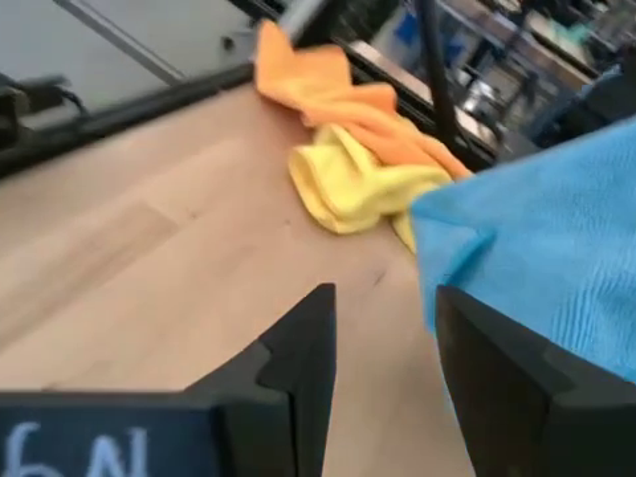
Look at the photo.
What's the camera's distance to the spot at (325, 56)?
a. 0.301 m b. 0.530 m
b

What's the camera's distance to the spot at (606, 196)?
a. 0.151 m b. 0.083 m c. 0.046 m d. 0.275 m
a

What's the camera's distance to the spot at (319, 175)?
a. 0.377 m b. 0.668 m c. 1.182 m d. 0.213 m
a

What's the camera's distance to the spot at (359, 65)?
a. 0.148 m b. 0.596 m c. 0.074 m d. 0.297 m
b

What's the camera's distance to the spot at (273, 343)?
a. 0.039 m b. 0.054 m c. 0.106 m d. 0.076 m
d

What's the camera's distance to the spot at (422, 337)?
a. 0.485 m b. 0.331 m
b

